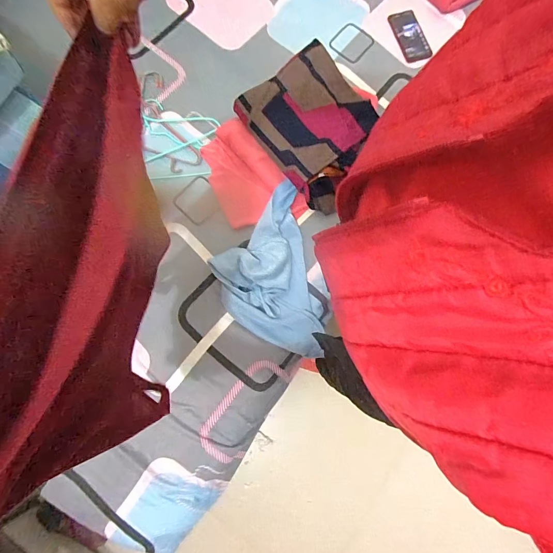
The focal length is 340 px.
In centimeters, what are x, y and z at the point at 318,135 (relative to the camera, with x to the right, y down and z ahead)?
(9.8, -33.4, 80.4)

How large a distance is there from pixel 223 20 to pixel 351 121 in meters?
0.49

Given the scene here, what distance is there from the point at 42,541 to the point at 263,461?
0.71 metres

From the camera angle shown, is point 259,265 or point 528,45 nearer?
point 528,45

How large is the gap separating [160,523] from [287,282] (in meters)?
0.55

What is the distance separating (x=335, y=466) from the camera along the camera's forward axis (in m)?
1.21

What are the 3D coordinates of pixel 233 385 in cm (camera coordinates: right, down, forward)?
(-9.3, 23.6, 73.8)

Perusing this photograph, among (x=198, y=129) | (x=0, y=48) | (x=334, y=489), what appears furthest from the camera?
(x=334, y=489)

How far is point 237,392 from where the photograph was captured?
28.87 inches

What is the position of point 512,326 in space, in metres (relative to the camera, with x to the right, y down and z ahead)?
(0.095, 0.020, 0.137)

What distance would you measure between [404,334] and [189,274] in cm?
66.9

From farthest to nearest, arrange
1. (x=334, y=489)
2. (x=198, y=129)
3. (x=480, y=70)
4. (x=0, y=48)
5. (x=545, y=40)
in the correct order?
(x=334, y=489)
(x=198, y=129)
(x=0, y=48)
(x=480, y=70)
(x=545, y=40)

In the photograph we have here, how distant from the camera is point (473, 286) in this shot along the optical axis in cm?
14.6

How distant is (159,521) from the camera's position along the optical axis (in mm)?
674

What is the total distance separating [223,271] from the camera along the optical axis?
0.74m

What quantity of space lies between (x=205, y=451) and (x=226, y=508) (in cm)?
60.2

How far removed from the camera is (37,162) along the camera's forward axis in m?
0.27

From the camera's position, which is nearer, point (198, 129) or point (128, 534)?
point (128, 534)

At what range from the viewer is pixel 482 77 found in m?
0.17

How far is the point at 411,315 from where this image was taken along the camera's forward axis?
175mm

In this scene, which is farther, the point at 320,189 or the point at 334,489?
the point at 334,489

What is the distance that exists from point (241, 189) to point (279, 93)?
23.5 centimetres

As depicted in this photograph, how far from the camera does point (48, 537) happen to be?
3.477 ft
